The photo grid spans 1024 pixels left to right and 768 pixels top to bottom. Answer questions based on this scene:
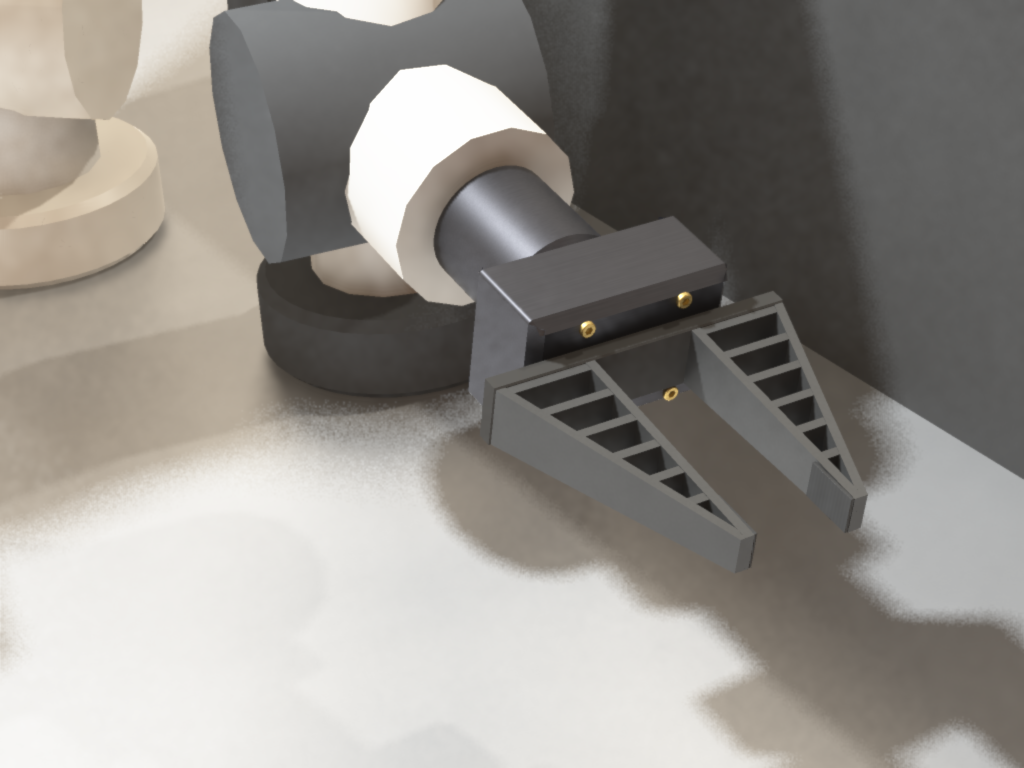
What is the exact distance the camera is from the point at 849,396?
38.97 inches

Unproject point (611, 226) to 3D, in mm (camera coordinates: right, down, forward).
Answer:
(44, -70, 1126)

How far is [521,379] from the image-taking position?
28.52 inches

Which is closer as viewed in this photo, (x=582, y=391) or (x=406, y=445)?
(x=582, y=391)

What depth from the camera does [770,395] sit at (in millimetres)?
743

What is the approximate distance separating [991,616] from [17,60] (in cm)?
46.9

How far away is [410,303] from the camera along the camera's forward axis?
100.2 cm

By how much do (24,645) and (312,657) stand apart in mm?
102

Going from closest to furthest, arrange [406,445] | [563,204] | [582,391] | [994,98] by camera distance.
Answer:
[582,391] < [563,204] < [994,98] < [406,445]

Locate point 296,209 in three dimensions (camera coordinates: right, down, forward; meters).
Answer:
(-0.069, -0.056, 0.811)

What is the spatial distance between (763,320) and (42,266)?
0.439 metres

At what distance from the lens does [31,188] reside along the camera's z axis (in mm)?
1108

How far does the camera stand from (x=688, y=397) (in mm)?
996

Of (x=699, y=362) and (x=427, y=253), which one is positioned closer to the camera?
(x=699, y=362)

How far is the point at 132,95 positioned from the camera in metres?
1.283

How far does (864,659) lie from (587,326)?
18.2 cm

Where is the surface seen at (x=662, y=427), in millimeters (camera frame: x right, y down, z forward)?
(58, 17, 978)

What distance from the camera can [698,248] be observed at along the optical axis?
76.2 cm

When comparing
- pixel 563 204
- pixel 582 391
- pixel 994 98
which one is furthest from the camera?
pixel 994 98

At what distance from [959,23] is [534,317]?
0.780 ft

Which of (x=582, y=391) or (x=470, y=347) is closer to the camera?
(x=582, y=391)

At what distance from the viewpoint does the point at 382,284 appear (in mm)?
1005

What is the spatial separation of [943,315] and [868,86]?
0.291 ft
